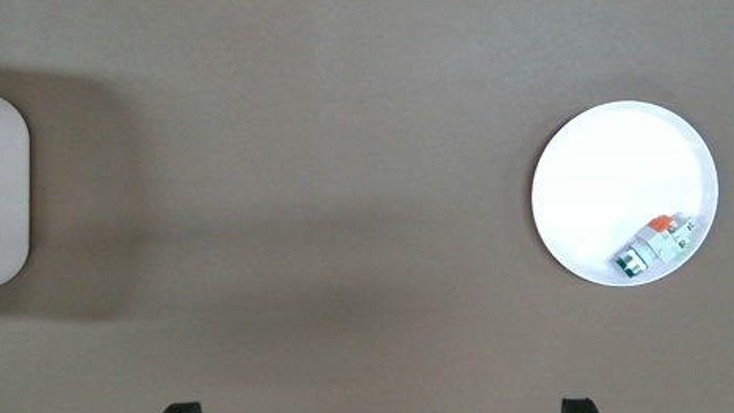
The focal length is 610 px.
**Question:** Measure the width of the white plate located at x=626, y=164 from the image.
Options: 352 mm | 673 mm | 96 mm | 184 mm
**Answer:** 184 mm

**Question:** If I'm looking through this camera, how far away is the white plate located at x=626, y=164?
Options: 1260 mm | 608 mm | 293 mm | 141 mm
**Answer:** 608 mm

